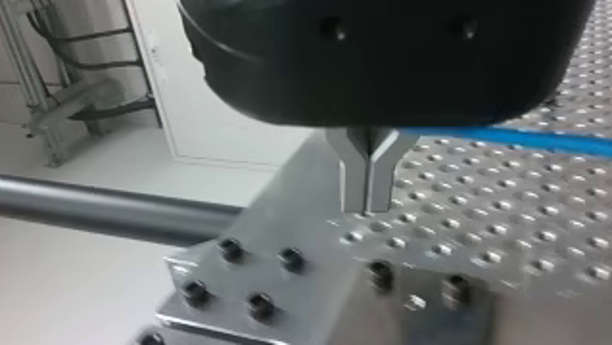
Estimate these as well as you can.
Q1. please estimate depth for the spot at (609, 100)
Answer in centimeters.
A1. The depth is 35.6 centimeters.

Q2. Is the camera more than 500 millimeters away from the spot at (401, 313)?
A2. no

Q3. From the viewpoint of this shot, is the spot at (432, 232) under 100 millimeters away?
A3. no

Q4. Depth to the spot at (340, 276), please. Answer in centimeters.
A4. Roughly 24.1 centimeters.

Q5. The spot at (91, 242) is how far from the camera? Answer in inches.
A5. The depth is 59.9 inches.

